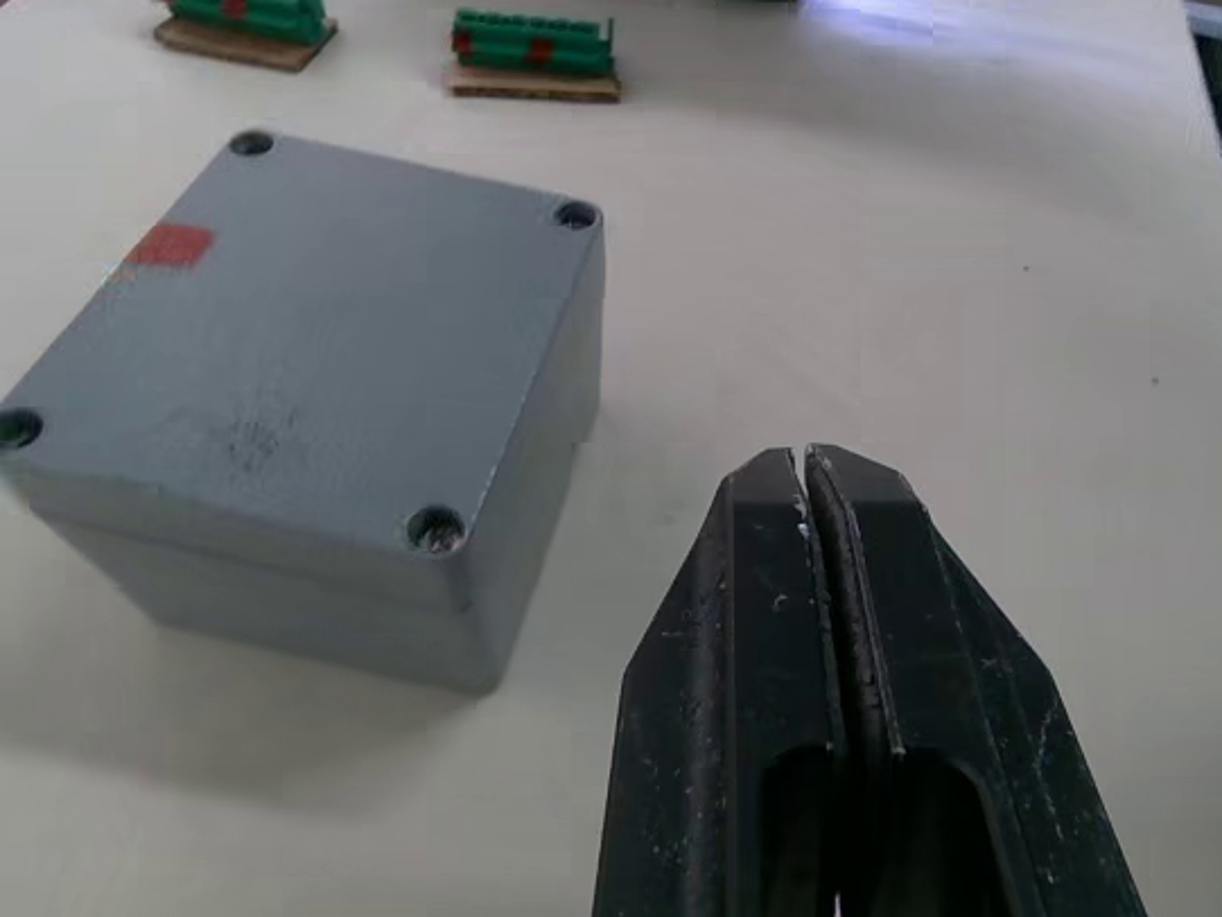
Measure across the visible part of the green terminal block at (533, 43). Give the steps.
True size ≈ 4.7 cm
Endpoints: (452, 37), (612, 49)
Size in pixels = √((612 − 452)² + (49 − 37)²) = 160 px
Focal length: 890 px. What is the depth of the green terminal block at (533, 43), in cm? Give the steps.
Distance = focal length × true size ÷ size in pixels = 890 × 4.7 ÷ 160 = 26.1 cm
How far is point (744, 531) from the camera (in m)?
0.07
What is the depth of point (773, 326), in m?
0.23
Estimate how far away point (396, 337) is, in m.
0.14
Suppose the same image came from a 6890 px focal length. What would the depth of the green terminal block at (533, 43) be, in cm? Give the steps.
Distance = focal length × true size ÷ size in pixels = 6890 × 4.7 ÷ 160 = 202.4 cm
